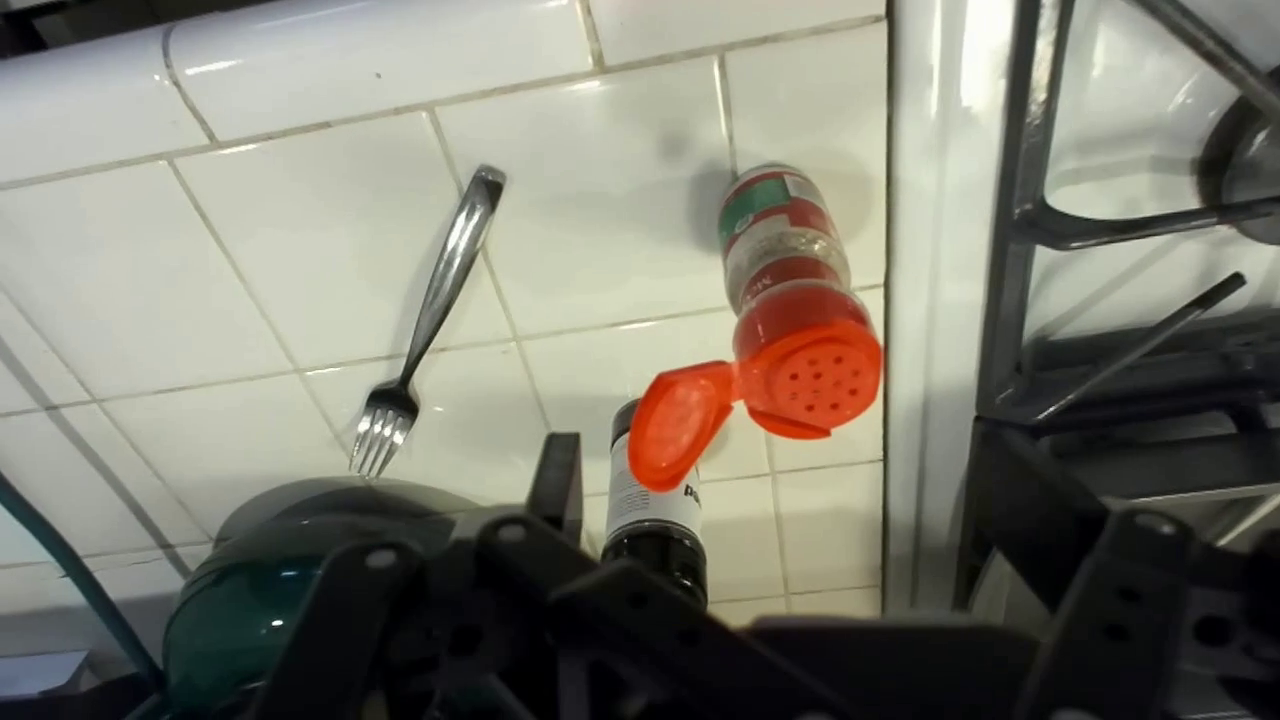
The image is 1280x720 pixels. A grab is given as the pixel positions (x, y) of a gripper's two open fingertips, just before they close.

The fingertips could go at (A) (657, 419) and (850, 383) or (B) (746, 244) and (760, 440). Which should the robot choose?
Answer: B

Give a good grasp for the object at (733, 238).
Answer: [[618, 400], [894, 346]]

